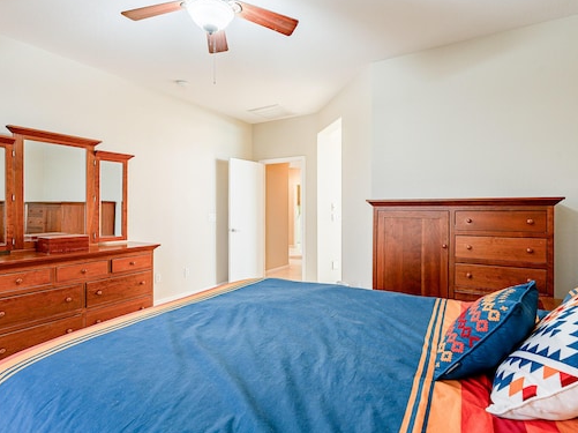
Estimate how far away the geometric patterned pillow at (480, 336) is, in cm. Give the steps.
Opposite edges: (434, 379), (533, 280)
Real span: about 38.7 cm
Span in the image = sqrt((533 - 434)^2 + (379 - 280)^2) = 140 px
Focal length: about 340 px
Distance from the camera = focal length * real span / span in the image = 340 * 38.7 / 140 = 94.0 cm
